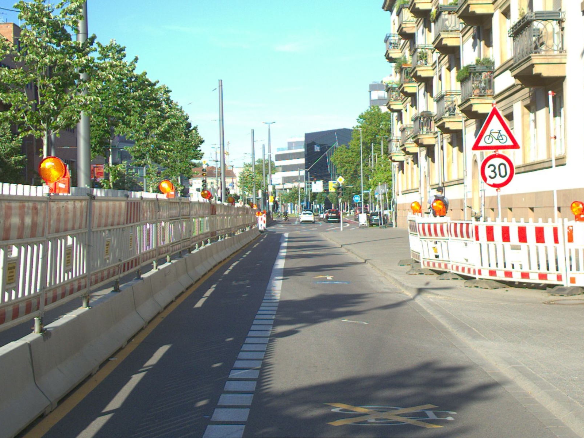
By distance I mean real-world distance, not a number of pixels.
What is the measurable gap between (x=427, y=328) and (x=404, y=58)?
65569mm

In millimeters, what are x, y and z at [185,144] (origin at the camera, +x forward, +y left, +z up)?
(55433, 4732, 3273)

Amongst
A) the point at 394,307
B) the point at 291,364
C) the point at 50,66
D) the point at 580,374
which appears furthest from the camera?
the point at 50,66

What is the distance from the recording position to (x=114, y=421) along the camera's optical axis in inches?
349

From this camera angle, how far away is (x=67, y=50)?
2532cm

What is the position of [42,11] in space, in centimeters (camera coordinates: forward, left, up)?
(2433, 484, 399)

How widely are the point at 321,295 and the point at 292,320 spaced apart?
14.1 feet

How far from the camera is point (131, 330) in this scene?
13378 millimetres

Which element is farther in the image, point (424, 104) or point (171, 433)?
point (424, 104)

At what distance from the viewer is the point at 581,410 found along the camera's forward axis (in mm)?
9162

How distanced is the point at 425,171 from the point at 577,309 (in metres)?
55.9

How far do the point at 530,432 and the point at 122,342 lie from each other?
5.27 metres

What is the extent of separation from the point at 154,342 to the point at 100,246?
2318 mm

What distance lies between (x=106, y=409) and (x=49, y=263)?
1.17m

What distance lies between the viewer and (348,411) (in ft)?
30.8

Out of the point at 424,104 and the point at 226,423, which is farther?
the point at 424,104

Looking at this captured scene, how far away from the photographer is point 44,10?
955 inches

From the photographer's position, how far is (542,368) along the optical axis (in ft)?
37.3

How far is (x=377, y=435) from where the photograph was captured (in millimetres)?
8320

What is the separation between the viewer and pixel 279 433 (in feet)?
28.0

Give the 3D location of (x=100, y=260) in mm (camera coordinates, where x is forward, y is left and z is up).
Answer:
(11896, 1820, -387)

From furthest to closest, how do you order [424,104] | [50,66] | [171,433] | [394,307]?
[424,104] > [50,66] > [394,307] > [171,433]

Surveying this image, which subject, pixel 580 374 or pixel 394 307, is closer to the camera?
pixel 580 374
